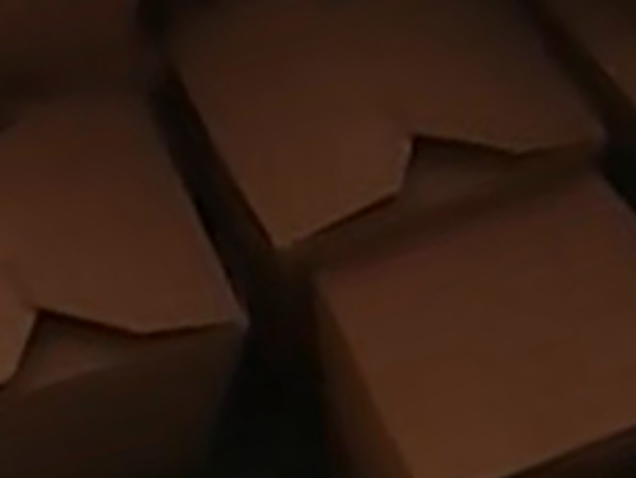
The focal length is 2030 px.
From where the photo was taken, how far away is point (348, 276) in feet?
1.781

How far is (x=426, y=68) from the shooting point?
0.598 meters

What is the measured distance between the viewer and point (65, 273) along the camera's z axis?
0.505 m

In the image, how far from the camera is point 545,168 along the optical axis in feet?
1.793

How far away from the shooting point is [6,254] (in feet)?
1.661

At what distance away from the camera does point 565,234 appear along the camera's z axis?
1.772 feet

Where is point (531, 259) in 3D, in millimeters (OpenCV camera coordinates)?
(55, 5, 540)

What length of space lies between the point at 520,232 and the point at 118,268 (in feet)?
0.357

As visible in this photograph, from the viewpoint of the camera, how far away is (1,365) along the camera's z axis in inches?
19.51

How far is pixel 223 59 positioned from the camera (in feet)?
1.879

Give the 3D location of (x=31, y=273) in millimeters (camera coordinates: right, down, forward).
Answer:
(-71, 9, 504)

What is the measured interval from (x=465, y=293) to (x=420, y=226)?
2.1 centimetres

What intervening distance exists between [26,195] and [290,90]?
9.9 centimetres

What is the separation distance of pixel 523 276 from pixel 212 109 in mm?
103

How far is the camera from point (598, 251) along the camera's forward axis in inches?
21.11

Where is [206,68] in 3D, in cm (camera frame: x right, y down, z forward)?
(-3.1, -4.8, 57.1)

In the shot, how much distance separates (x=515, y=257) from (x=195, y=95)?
0.337ft
